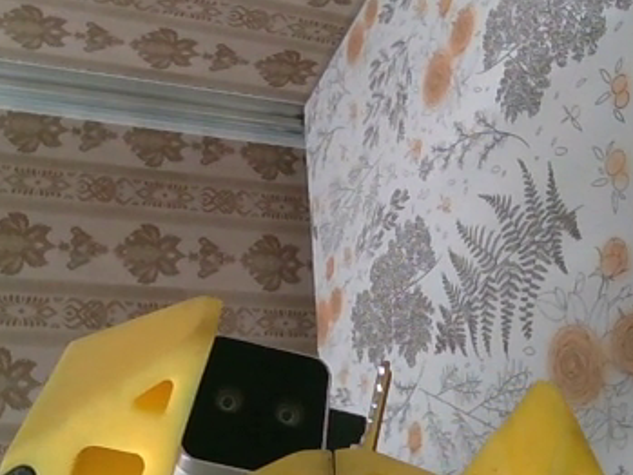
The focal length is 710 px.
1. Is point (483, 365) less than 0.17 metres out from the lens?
Nope.
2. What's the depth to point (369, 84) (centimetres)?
62.2 centimetres.
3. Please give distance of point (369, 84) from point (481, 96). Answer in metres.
0.196 metres.
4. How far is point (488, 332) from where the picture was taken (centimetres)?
41.5 centimetres.
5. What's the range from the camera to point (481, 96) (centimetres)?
44.1 centimetres.
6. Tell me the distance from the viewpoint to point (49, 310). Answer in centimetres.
70.9 centimetres.
